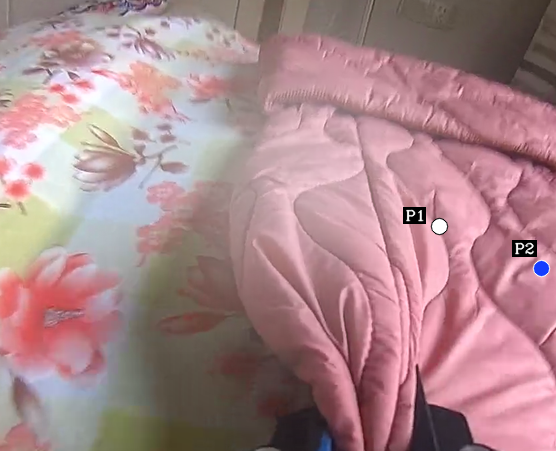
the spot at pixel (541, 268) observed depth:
19.3 centimeters.
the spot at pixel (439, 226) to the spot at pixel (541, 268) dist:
6.4 centimeters.
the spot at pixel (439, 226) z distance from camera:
21.3 centimeters.
